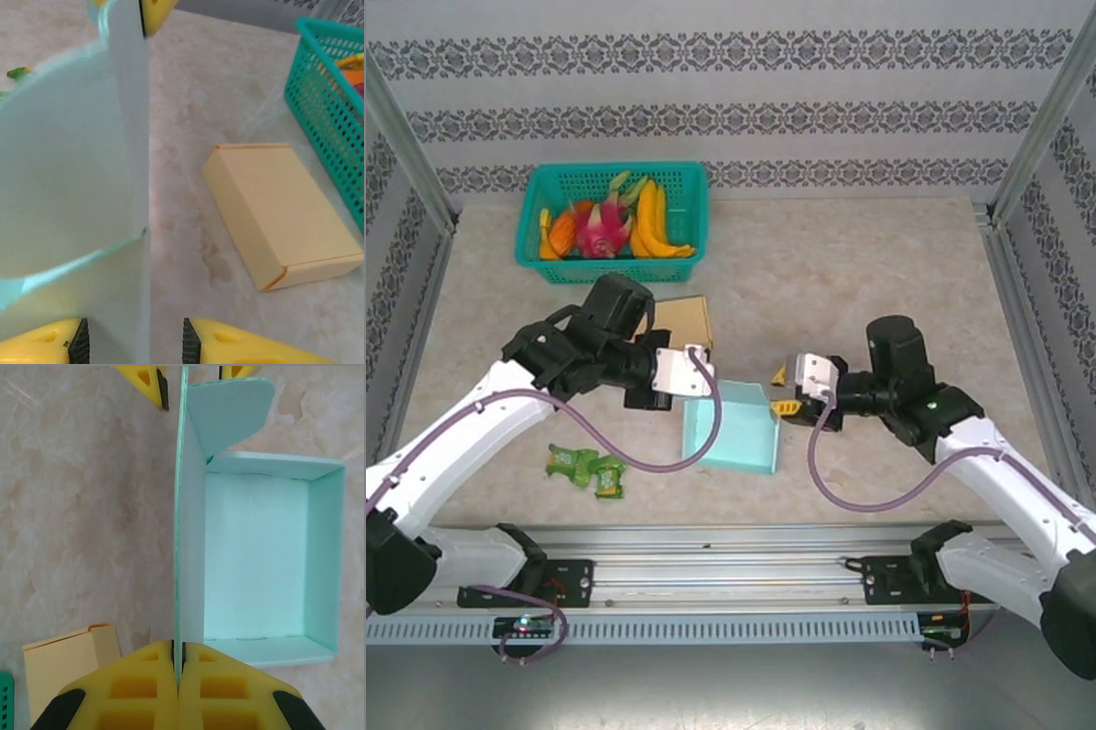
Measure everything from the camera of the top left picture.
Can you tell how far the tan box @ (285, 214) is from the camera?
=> 35.0 cm
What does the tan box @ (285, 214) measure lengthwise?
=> 15.6 cm
